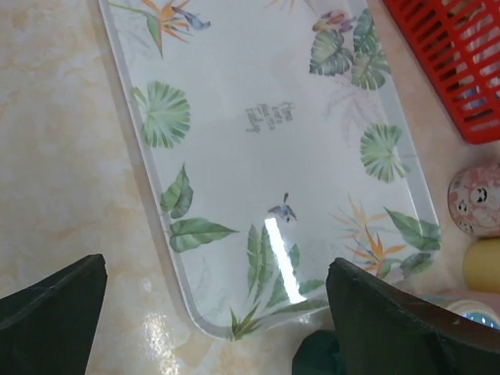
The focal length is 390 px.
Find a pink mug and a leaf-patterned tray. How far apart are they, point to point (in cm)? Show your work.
Pink mug: pixel (485, 193), depth ≈ 42.2 cm
Leaf-patterned tray: pixel (277, 146), depth ≈ 42.0 cm
Gap in the image plane ≈ 23.7 cm
Depth gap = 42.2 - 42.0 = 0.2 cm
Distance = √(gap in the image plane² + depth gap²) = √(23.7² + 0.2²) = 23.7 cm
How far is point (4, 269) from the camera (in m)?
0.352
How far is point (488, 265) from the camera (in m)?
0.434
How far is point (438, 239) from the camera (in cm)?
43.8
